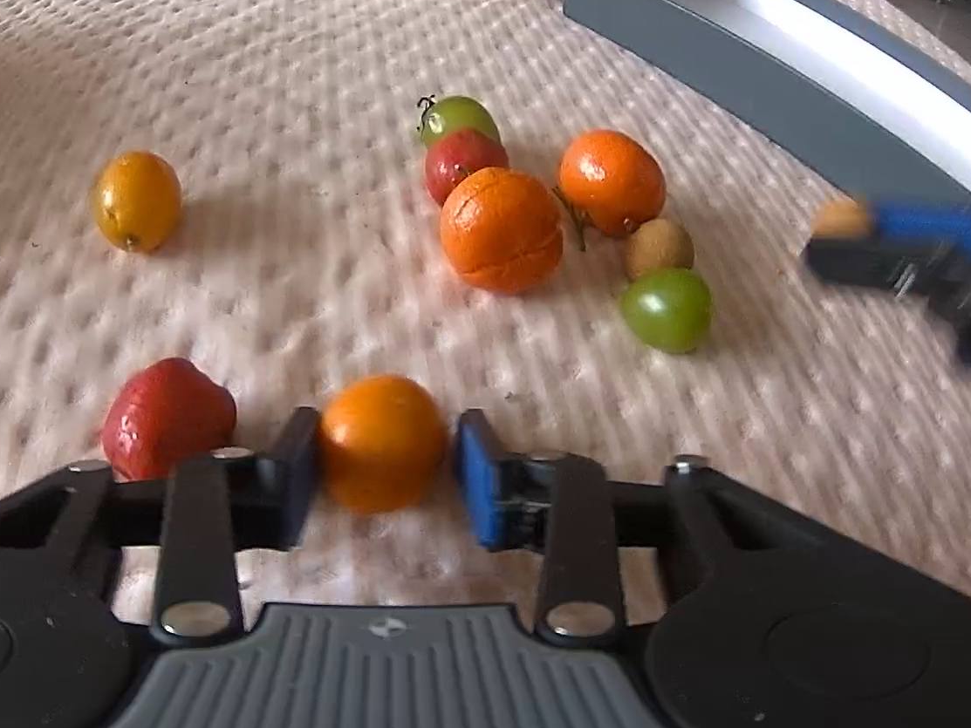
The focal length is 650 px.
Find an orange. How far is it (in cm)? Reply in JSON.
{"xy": [501, 224], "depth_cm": 19.0}
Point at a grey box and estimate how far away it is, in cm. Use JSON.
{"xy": [820, 98], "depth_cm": 24.5}
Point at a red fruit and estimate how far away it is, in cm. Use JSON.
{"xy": [171, 412], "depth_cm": 14.5}
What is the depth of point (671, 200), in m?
0.248
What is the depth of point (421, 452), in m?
0.136
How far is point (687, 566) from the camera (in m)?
0.073
